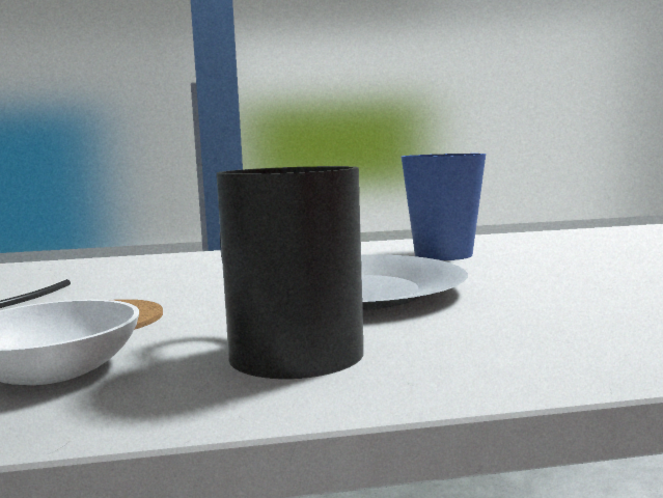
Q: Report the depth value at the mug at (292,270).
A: Around 13.3 inches.
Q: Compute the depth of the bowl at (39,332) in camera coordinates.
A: Around 16.0 inches.
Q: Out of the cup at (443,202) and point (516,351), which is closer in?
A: Point (516,351).
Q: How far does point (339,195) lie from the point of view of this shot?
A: Around 13.5 inches.
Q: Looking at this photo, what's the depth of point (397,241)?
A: Around 31.5 inches.
